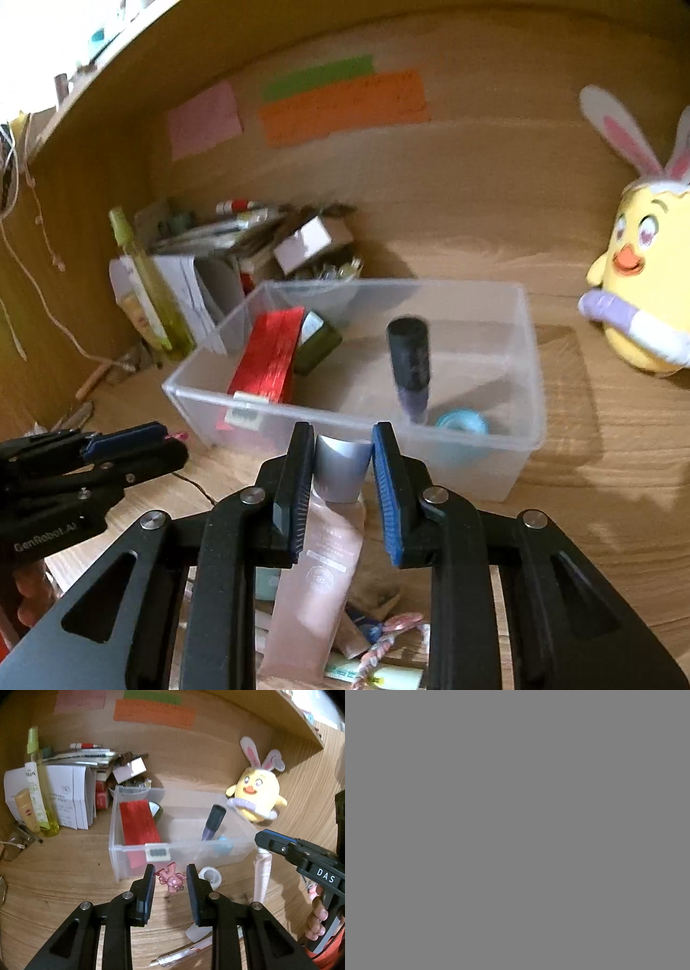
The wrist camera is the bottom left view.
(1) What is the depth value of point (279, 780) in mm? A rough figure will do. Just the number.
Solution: 369
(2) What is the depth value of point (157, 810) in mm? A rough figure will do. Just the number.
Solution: 265
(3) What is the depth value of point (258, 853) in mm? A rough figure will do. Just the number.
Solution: 149
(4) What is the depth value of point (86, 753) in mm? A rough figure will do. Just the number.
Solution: 216
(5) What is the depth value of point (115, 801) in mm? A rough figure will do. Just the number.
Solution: 212
